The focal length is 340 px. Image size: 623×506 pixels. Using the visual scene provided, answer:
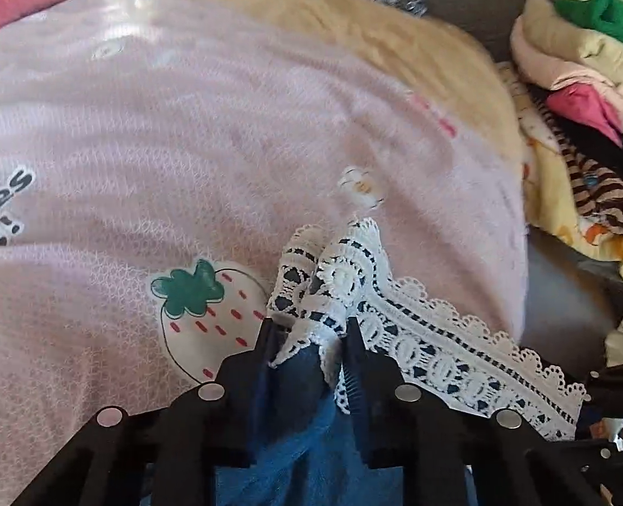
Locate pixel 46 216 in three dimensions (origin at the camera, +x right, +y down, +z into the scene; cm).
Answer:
(-15.0, -2.0, 14.6)

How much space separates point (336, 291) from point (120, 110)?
0.20 metres

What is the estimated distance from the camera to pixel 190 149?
7.49 inches

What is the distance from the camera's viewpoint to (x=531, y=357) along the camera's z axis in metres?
0.14

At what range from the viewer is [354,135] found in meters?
0.24

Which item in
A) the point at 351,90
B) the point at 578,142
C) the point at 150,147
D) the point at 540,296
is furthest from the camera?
the point at 540,296

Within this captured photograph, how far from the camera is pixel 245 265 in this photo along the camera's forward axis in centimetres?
15.8

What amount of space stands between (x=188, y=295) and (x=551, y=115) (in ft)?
2.30

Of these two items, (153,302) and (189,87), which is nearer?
(153,302)

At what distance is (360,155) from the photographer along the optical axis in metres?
0.23

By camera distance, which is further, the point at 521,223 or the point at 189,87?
the point at 521,223

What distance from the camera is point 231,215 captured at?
0.17 metres

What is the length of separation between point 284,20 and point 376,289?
1.377 ft

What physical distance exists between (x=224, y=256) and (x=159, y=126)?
109 millimetres

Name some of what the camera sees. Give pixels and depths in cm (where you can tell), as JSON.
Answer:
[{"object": "white lace hem", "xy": [445, 354]}, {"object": "pink strawberry-print bed cover", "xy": [144, 119], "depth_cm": 19.4}]

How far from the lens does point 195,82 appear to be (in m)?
0.23

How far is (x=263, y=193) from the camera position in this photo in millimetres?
188

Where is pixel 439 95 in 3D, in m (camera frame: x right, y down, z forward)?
(0.154, -0.188, 0.351)
